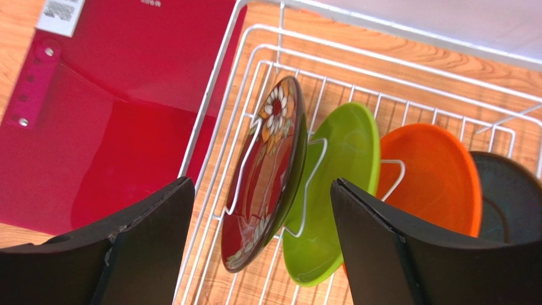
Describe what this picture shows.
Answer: A white wire dish rack holds several colourful plates or shallow dishes on a wooden surface, with a red board beside it and two dark gripper fingers in the foreground.
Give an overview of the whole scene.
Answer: A white wire rack stands on a light wood-grain surface, holding a row of upright dishes that include a reddish-brown one with a floral pattern, a lime green one, an orange one and a dark one. A shiny red board with a handle slot lies to the left of the rack. Two black gripper fingers reach in from the bottom of the view.
Given 600 millimetres, is the spot at pixel (375, 102) nearer the camera than that? Write 1 for yes and 0 for no.
Answer: 1
Please tell me the depth of the lime green plate at pixel (350, 146) as seen from the camera. Report lengths in millimeters. Don't use digits.
Answer: Two hundred nine millimetres
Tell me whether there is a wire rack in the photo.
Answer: Yes, there is.
Depth reading at the orange plate at pixel (427, 176) in millimeters? Don't use digits.
Answer: Two hundred sixteen millimetres
Who is nearer to the camera, the point at pixel (512, 196) or the spot at pixel (195, 150)?
Answer: The point at pixel (512, 196)
